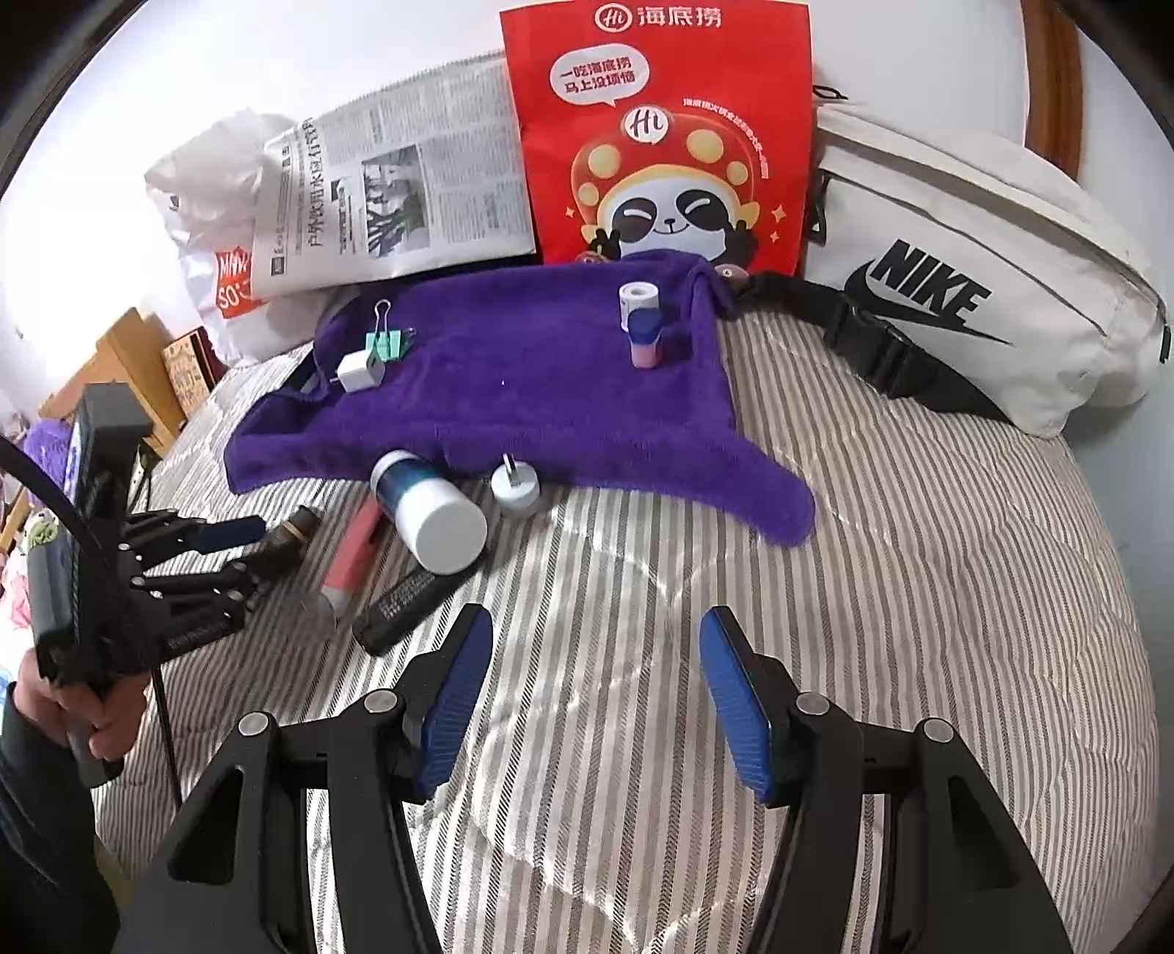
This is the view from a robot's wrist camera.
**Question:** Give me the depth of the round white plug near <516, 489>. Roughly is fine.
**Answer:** About 8 in.

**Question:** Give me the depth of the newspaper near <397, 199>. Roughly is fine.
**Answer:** About 12 in.

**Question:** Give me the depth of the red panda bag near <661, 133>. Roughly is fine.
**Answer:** About 10 in.

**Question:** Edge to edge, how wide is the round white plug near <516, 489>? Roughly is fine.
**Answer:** About 1 in.

